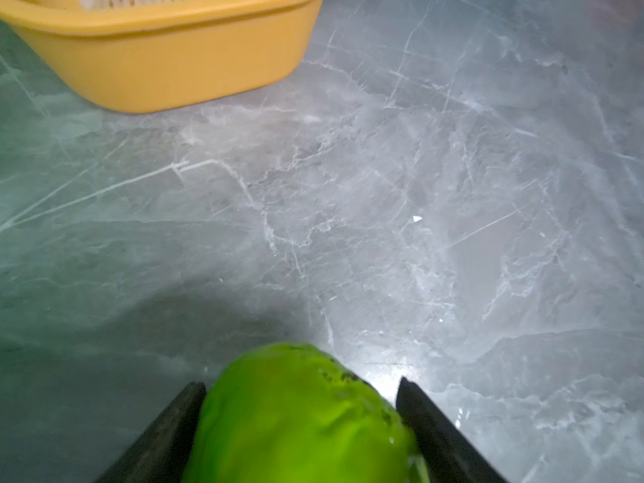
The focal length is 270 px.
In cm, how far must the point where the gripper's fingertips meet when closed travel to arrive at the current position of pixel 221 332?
6.2

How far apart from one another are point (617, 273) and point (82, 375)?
1.151 feet

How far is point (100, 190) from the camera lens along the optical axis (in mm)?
134

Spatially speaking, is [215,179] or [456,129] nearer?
[215,179]

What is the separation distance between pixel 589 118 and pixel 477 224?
0.16 meters

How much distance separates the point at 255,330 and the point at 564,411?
0.20 metres

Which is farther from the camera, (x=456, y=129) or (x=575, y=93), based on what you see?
(x=575, y=93)

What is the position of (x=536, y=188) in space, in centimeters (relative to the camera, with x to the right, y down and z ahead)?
(16.2, -3.7, 21.5)

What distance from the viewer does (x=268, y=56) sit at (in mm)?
141

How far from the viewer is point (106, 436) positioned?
114 mm

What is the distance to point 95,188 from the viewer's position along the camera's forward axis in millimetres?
133

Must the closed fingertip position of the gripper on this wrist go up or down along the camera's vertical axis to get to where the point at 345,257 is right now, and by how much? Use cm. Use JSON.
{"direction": "up", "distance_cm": 4.2}

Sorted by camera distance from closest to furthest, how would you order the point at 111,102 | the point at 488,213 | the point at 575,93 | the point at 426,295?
the point at 111,102, the point at 426,295, the point at 488,213, the point at 575,93

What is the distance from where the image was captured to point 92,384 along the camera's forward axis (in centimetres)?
11.7

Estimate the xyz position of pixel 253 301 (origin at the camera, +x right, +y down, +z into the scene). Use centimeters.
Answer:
(-3.7, 3.0, 14.3)

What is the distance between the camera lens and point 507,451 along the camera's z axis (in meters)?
0.16

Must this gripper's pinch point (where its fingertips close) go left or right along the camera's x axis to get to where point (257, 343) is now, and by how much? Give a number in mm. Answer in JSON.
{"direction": "left", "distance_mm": 28}

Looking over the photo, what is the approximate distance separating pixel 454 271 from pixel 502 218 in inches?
2.29

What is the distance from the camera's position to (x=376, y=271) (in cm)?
16.5

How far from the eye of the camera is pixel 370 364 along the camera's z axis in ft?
0.50

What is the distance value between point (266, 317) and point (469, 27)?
0.27 m

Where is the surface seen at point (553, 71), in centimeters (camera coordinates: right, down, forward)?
(20.2, -13.9, 24.9)

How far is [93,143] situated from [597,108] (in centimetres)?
38.9

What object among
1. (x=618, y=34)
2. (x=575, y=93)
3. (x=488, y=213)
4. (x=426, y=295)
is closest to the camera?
(x=426, y=295)

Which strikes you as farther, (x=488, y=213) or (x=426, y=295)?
(x=488, y=213)

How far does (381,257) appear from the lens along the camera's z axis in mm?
168

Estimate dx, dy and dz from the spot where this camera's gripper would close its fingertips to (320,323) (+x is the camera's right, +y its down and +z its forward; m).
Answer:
(0.004, -0.008, 0.055)
